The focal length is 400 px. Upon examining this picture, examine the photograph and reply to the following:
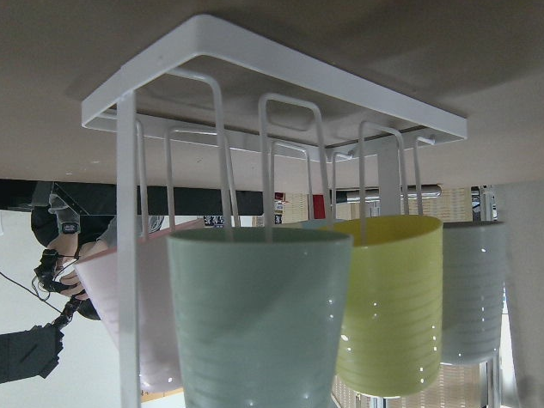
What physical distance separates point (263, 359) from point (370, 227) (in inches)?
5.38

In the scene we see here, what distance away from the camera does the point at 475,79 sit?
0.689 feet

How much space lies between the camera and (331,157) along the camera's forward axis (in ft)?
1.25

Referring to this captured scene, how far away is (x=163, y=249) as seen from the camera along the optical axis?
20.5 centimetres

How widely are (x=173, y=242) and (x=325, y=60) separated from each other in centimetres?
10.6

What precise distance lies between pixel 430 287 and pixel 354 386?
66 millimetres

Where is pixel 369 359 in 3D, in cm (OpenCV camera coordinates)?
(4.8, 7.6, 19.3)

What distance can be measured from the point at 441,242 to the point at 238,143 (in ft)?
0.56

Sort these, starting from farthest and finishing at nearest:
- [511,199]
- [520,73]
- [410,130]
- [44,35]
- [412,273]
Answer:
1. [511,199]
2. [410,130]
3. [520,73]
4. [412,273]
5. [44,35]

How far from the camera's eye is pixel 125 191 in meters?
0.18

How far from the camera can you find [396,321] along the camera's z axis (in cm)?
18.6

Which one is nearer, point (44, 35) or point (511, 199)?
point (44, 35)

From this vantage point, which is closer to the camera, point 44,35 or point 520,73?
point 44,35

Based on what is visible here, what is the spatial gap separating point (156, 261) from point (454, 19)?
0.17 metres

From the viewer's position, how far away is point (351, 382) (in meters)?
0.21

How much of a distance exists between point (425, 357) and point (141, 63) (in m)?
0.19

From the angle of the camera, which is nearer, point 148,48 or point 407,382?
point 148,48

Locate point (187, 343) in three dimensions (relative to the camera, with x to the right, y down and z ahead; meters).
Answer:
(-0.031, 0.051, 0.145)

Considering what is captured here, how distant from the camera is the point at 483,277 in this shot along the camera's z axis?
0.742 feet

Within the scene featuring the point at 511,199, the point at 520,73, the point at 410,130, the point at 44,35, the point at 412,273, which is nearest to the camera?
the point at 44,35

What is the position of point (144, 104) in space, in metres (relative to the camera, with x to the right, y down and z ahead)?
(-0.076, -0.060, 0.239)

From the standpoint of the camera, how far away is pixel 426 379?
19.7 cm

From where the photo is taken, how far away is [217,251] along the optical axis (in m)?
0.13
